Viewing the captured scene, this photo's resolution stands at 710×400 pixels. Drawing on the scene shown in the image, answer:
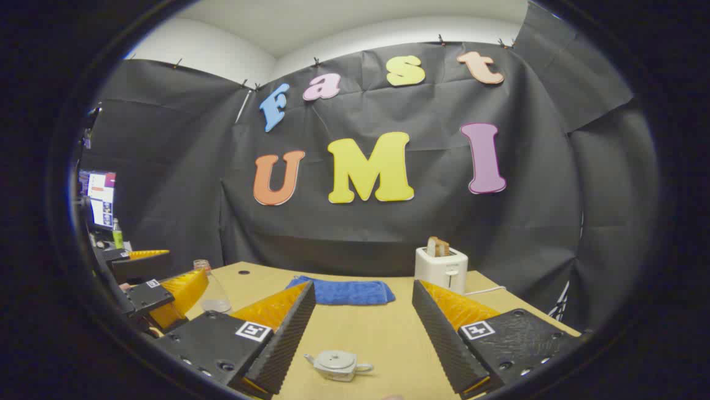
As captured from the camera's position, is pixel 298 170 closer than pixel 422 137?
No

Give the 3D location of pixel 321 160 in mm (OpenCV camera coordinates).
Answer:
(-149, -196, 852)

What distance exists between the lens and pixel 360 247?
73.7 centimetres

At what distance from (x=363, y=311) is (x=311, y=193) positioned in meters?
0.572

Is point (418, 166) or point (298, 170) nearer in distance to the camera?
point (418, 166)

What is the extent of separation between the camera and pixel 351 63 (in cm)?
91.3

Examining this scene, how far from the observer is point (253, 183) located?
0.960 m

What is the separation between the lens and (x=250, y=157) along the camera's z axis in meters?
1.014

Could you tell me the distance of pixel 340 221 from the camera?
0.775 m

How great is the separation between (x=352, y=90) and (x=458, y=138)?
0.602 meters

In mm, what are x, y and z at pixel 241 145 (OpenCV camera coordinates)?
(-742, -392, 1073)

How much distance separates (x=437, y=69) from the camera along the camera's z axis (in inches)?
28.06

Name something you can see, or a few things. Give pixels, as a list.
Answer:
- teapot (337, 364)

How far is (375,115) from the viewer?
31.37 inches

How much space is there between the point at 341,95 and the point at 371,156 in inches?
17.57

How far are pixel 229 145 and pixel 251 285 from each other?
104.4cm

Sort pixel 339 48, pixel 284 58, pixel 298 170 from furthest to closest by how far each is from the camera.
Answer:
pixel 284 58 > pixel 339 48 > pixel 298 170

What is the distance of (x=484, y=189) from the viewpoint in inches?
22.80
